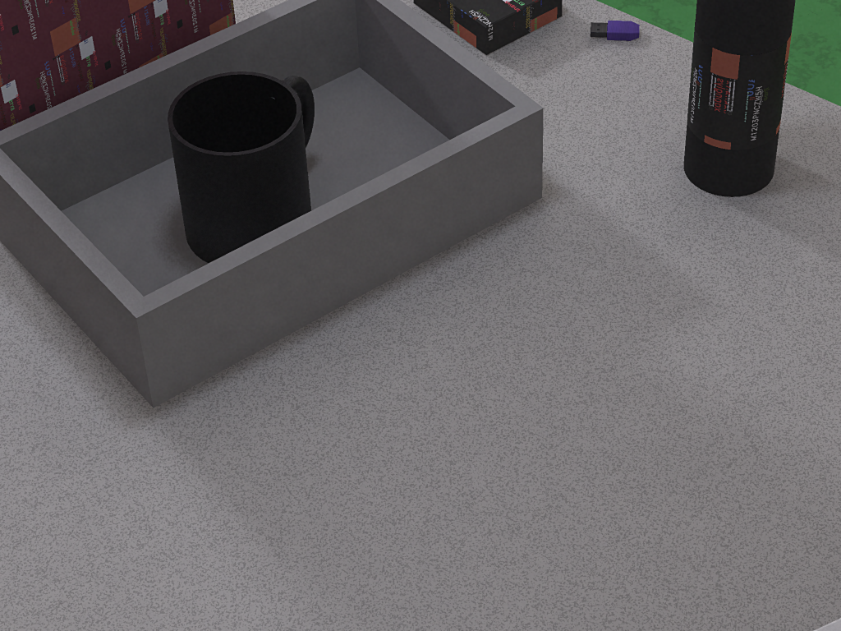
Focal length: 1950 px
is point <89, 283> behind the plug @ <616, 30> depth-wise
Reply YES or NO.
Answer: NO.
Point <265, 314> — depth? [millimetres]
Answer: 1176
how far away is point <227, 292> from the camera in this shot
[millimetres]
Answer: 1144
Tell me which of point <533, 161> and point <677, 28> sits nearer to the lens.
Answer: point <533, 161>
Please tell me the depth of the mug @ <246, 180> as seen from the camera. [millimetres]
Answer: 1187
How far does point <466, 100> lie from the point of view of this shot? [millimetres]
Answer: 1281
